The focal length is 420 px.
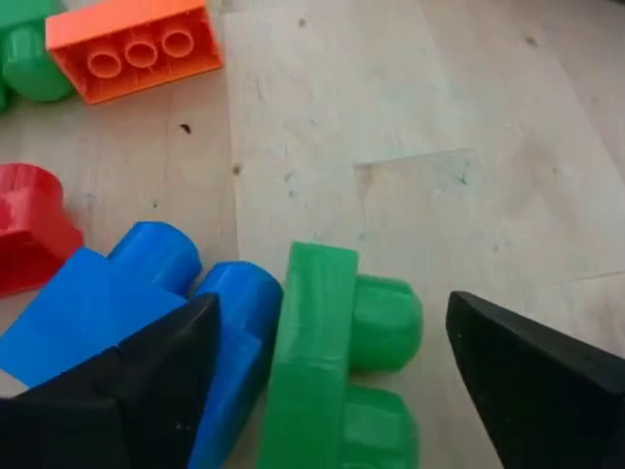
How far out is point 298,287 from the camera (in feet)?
0.34

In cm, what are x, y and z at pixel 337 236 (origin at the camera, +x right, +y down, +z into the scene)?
(0.8, 0.1, 14.2)

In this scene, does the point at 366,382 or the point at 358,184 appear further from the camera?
the point at 358,184

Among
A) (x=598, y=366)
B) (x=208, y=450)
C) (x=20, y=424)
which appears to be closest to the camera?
(x=20, y=424)

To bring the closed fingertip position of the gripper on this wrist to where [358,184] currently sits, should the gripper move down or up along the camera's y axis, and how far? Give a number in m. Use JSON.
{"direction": "up", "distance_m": 0.036}

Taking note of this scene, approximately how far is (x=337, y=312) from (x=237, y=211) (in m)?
0.06

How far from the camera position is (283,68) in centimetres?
16.9

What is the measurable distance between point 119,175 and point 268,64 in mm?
73

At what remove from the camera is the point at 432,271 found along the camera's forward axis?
13.7cm

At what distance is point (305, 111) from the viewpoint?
161 mm

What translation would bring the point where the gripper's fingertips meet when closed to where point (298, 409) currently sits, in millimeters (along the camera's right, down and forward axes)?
(-8, 20, -16)

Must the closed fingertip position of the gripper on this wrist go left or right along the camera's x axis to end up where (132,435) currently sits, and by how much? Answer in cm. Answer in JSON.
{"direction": "left", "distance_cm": 3.1}

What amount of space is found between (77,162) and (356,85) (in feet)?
0.36

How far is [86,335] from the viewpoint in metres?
0.10

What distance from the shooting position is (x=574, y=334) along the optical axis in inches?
5.10

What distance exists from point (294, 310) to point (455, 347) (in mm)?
40

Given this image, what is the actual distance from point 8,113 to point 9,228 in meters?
0.08

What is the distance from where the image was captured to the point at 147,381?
64 millimetres

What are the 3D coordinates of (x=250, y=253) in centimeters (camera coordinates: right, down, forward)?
(-2.1, 0.6, 14.0)

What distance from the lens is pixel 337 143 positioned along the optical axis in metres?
0.15

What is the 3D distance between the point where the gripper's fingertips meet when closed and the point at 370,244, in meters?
0.04

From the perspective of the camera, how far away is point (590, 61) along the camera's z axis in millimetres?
168

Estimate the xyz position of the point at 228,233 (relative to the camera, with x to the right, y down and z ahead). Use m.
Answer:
(-0.029, 0.000, 0.142)

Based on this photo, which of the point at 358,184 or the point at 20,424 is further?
the point at 358,184

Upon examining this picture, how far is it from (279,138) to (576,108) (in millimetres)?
110

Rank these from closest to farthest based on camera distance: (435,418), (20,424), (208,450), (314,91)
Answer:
(20,424) → (208,450) → (435,418) → (314,91)

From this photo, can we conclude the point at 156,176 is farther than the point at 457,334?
Yes
